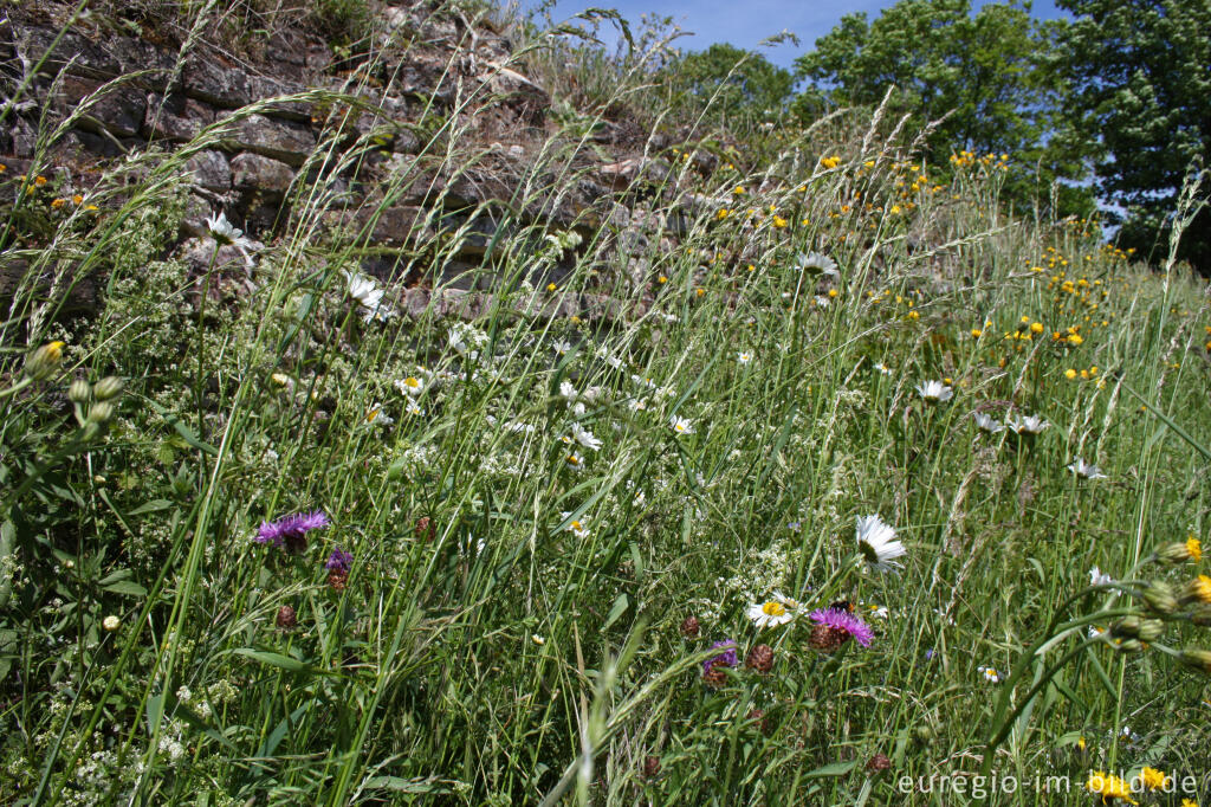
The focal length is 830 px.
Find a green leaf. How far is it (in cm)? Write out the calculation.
Location: (272, 659)
Edges: (232, 651), (308, 667)
Span in the image = sqrt((308 - 232)^2 + (667 - 651)^2) = 78 px
Real span ≈ 6.3 cm
Depth = focal length * real span / span in the image = 830 * 6.3 / 78 = 67.0 cm
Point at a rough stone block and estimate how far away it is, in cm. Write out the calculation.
Location: (270, 139)
Edges: (227, 131), (313, 146)
Span in the image = sqrt((313 - 227)^2 + (146 - 131)^2) = 87 px
Real span ≈ 21.9 cm
Depth = focal length * real span / span in the image = 830 * 21.9 / 87 = 208.9 cm
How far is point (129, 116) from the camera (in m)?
1.892
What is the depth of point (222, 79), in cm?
207.2
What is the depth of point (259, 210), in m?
2.060
